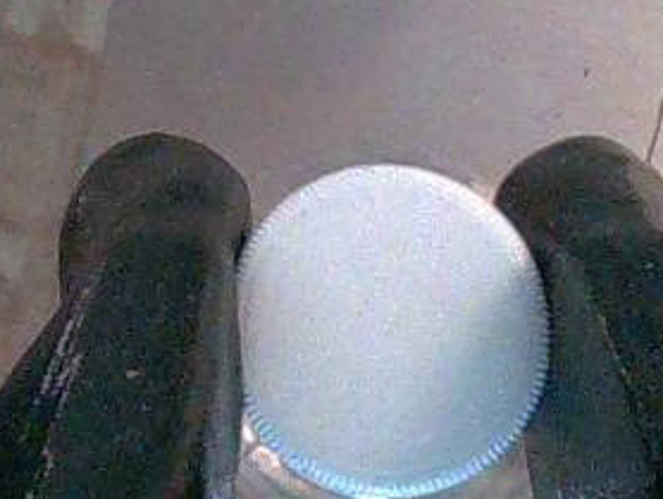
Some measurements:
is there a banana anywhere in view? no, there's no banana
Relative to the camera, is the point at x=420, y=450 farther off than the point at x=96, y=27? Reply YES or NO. NO.
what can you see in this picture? two dark gripper fingers, a round pale bluish-white lid-like thing with a ridged edge, and a plain greyish surface behind them.
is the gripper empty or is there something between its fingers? there's something between its fingers, so it isn't empty.
